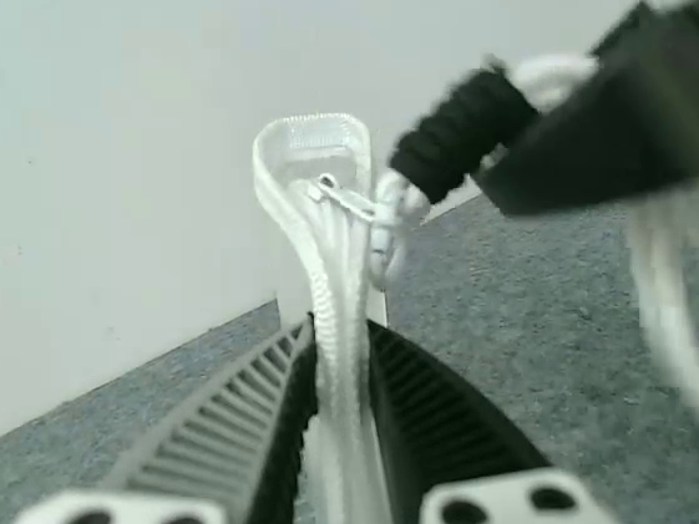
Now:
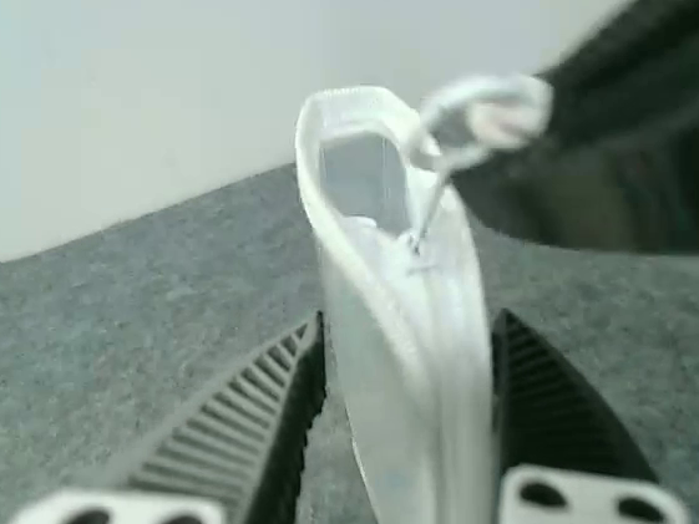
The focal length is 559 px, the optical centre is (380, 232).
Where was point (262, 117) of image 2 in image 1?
[221, 263]
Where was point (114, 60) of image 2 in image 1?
[54, 225]
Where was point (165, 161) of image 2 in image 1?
[117, 324]
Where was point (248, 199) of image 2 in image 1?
[208, 352]
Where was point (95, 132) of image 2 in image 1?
[38, 304]
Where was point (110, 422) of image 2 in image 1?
out of view
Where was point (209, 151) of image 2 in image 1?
[166, 306]
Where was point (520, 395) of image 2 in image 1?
on the gripper
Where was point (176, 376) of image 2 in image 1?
out of view
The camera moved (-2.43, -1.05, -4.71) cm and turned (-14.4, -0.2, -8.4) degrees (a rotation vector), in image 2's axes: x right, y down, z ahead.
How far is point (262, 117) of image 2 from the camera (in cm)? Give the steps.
Match in image 1: (221, 263)
Lens distortion: small
With the camera's turn undone = (221, 263) rotated by (14.4, 0.2, 8.4) degrees = (227, 97)
Disparity in x = 227 - 262 = -35 px
Pixels from centre = 227 - 380 = -153 px
Depth = (focal length * move right - pixels from centre * move ahead) / disparity = (559 * (-2.43) - (-153) * (-4.71)) / (-35) = (-1358.37 - 720.63) / (-35) = -2079 / (-35) = 59.4 cm
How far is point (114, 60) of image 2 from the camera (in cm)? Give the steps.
Match in image 1: (54, 225)
Lens distortion: small
With the camera's turn undone = (54, 225) rotated by (14.4, 0.2, 8.4) degrees = (57, 31)
Disparity in x = 57 - 114 = -57 px
Pixels from centre = 57 - 380 = -323 px
Depth = (focal length * move right - pixels from centre * move ahead) / disparity = (559 * (-2.43) - (-323) * (-4.71)) / (-57) = (-1358.37 - 1521.33) / (-57) = -2879.7 / (-57) = 50.5 cm
